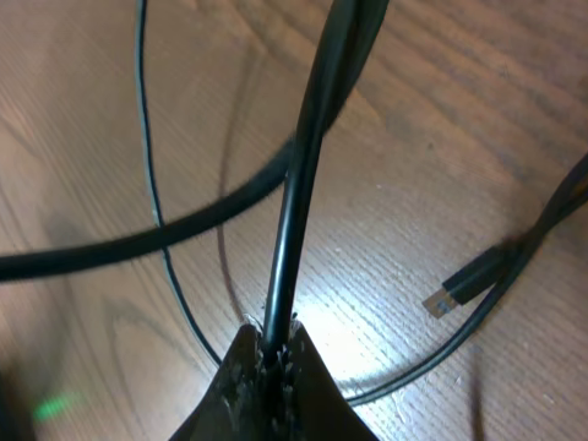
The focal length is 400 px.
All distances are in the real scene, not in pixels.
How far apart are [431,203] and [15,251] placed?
0.37 metres

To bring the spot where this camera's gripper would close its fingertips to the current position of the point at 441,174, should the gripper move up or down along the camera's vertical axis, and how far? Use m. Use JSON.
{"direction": "up", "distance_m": 0.056}

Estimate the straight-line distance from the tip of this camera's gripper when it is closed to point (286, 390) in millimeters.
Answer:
31

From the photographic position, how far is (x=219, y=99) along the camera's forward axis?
0.834 ft

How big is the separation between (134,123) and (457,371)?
0.26 m

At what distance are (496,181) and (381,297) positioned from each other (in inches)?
2.93

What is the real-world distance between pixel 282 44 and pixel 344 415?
0.728 feet

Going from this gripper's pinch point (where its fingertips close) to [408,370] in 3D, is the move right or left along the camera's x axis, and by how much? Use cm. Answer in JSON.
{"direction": "right", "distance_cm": 6.1}

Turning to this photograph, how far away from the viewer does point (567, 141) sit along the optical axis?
0.17 metres

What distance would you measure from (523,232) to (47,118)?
37.6 cm

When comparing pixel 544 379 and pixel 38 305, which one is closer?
pixel 544 379

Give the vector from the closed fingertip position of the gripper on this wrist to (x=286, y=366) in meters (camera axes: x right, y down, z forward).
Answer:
(0.006, -0.008, -0.023)

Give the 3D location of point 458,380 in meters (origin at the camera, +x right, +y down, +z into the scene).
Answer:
(0.074, 0.072, 0.184)

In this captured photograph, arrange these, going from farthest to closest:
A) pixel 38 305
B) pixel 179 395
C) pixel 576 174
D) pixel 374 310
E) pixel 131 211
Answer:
pixel 38 305 > pixel 131 211 > pixel 179 395 > pixel 374 310 > pixel 576 174

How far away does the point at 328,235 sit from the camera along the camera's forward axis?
0.708 ft

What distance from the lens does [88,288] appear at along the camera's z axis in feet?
0.99

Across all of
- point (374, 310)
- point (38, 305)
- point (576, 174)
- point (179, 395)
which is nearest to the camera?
point (576, 174)

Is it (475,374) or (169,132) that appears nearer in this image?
(475,374)

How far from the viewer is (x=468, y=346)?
0.18 m

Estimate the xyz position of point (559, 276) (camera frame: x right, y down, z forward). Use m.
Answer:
(0.108, 0.023, 0.170)

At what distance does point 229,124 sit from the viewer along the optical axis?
24.9 centimetres

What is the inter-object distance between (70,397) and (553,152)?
0.36 metres

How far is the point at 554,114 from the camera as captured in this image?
0.17 m

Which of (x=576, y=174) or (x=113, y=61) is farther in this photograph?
(x=113, y=61)

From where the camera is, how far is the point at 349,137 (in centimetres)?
21.3

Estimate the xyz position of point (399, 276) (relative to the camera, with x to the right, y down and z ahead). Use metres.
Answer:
(0.051, 0.027, 0.198)

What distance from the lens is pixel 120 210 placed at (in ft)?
0.95
